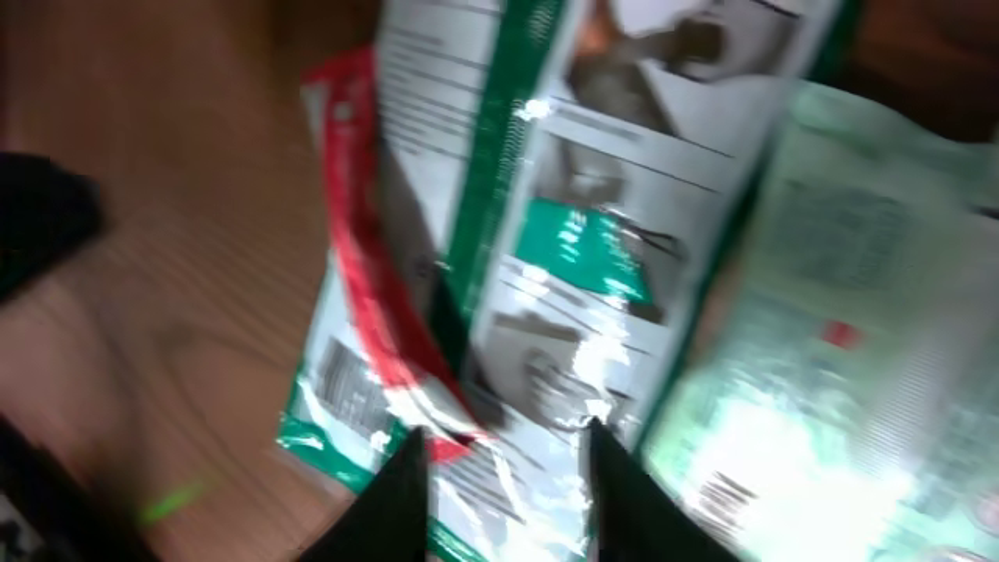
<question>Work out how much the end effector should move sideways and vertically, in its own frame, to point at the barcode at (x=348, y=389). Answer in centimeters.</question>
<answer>Left 5.7 centimeters / down 5.0 centimeters.</answer>
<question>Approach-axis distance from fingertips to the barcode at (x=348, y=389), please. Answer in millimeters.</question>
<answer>About 89 millimeters.</answer>
